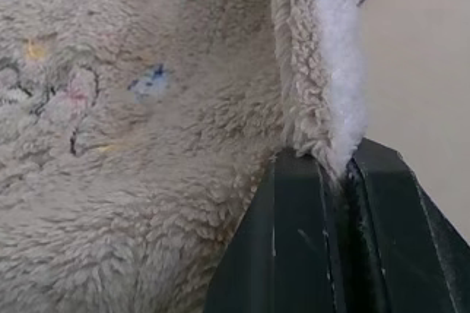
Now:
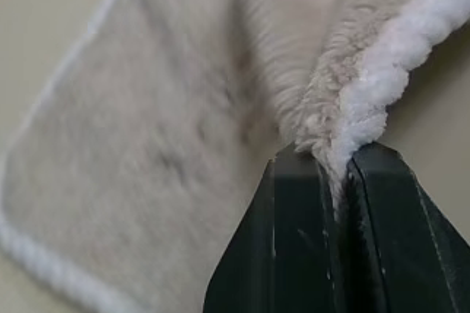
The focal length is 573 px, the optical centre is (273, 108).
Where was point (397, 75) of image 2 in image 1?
moved
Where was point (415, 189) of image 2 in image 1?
on the gripper
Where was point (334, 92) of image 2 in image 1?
moved
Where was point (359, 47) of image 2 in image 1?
moved
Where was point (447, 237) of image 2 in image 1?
on the gripper
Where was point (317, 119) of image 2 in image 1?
moved
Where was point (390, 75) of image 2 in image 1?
moved
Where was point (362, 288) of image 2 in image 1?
on the gripper
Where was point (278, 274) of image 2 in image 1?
on the gripper
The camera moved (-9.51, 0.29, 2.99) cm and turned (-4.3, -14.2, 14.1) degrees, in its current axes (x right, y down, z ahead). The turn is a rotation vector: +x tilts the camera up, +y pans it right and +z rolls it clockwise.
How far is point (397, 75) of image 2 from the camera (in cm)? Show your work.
Same point in image 1: it moved, so can't triangulate
Depth by eye ≈ 9.7 cm
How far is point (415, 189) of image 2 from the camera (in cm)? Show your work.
Same point in image 1: it moves with the camera, so can't triangulate
Depth by eye ≈ 7.4 cm
